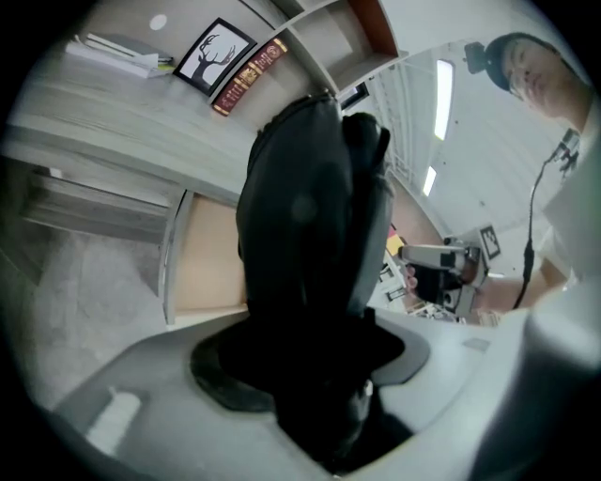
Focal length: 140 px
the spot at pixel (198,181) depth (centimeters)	12.7
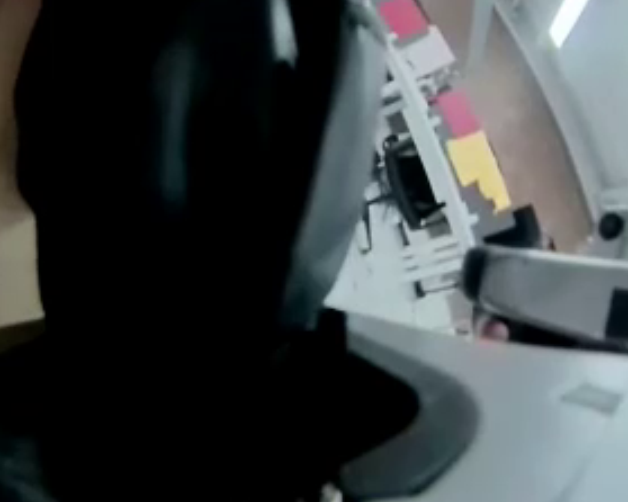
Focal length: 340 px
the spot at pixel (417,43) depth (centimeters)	214.1
